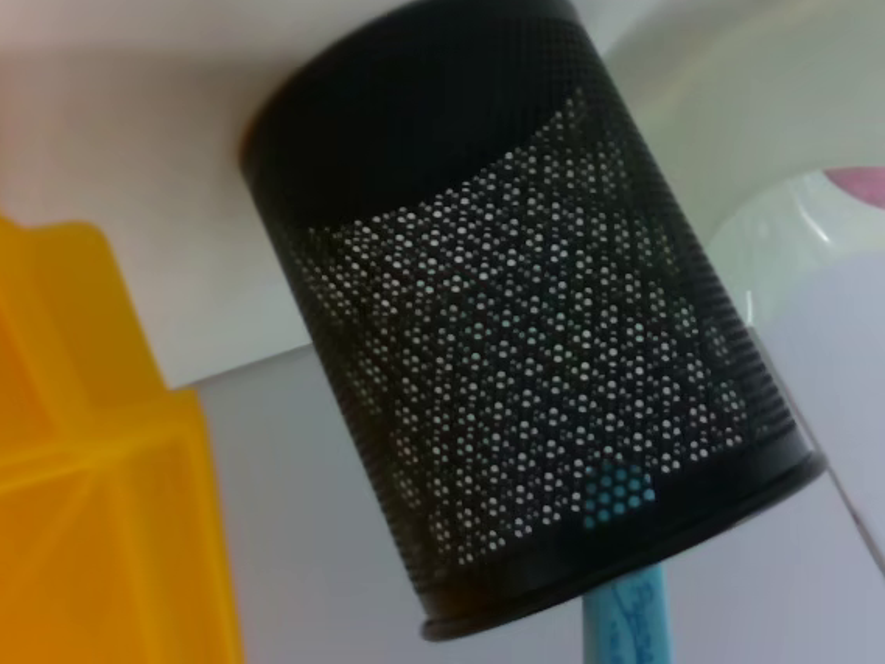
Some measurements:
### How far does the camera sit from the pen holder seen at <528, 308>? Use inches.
Looks like 6.3 in.

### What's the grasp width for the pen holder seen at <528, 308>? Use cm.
The pen holder seen at <528, 308>: about 7.4 cm.

